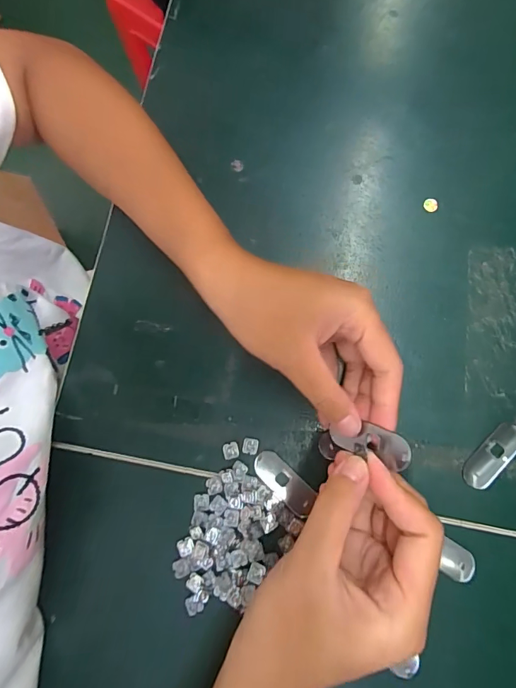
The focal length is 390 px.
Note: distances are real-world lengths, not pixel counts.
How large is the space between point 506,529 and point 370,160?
0.898 feet

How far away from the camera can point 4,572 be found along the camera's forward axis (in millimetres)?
251

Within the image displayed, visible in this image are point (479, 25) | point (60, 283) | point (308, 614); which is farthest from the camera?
point (60, 283)

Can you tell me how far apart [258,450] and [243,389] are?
42 mm

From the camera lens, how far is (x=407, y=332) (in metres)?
0.269

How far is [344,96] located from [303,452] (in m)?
0.274

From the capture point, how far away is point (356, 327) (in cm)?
20.1

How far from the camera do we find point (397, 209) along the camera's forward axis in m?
0.275

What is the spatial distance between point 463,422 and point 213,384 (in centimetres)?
17.5

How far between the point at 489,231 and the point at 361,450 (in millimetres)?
189

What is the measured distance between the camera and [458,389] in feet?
0.865

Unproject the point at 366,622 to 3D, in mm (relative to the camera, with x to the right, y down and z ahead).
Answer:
(50, 115, 186)

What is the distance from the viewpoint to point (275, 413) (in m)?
0.285

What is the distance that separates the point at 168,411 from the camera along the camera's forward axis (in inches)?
11.65

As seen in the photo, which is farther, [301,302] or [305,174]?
[305,174]

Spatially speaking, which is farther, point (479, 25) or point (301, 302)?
point (479, 25)

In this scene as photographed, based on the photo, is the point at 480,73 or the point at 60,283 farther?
the point at 60,283

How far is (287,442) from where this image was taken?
0.281 metres

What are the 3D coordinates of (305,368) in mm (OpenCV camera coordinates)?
(28, 10, 208)

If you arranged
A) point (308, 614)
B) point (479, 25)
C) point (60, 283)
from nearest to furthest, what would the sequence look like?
point (308, 614) < point (479, 25) < point (60, 283)

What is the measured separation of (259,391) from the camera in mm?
289

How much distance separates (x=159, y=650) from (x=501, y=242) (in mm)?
357

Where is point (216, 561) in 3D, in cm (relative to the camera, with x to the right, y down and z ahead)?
(-2.1, 13.2, 28.3)
